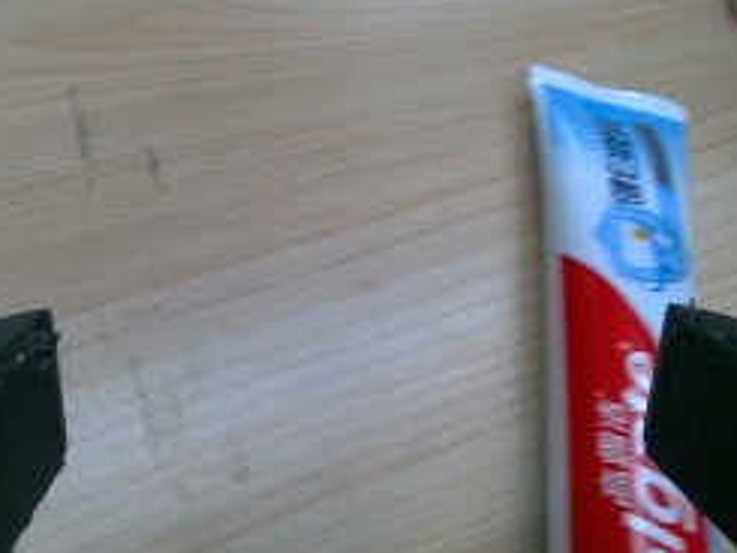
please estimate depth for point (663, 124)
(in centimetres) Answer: I'd estimate 23.8cm.
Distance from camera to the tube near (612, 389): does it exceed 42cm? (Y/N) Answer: N
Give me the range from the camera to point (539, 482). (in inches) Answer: About 7.5in from the camera.
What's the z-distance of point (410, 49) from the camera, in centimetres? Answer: 24.8cm or so.
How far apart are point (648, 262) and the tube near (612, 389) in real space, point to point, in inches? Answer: About 1.7in apart.
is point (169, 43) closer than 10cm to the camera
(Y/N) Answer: N
